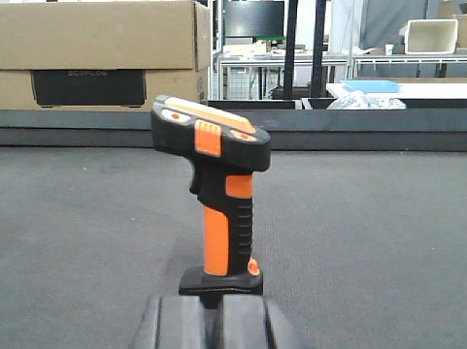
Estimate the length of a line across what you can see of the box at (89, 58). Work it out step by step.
Physical size ≈ 21.5 cm
Edges: (88, 2), (90, 108)
Apparent size = √((90 - 88)² + (108 - 2)²) = 106 px
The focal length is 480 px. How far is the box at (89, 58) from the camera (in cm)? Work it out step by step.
Distance from the camera = focal length × physical size / apparent size = 480 × 21.5 / 106 = 97.4 cm
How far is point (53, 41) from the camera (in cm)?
100.5
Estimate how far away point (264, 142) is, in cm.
38.0
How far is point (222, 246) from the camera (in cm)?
42.2
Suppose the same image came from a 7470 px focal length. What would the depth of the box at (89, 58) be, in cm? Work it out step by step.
Distance from the camera = focal length × physical size / apparent size = 7470 × 21.5 / 106 = 1515.1 cm
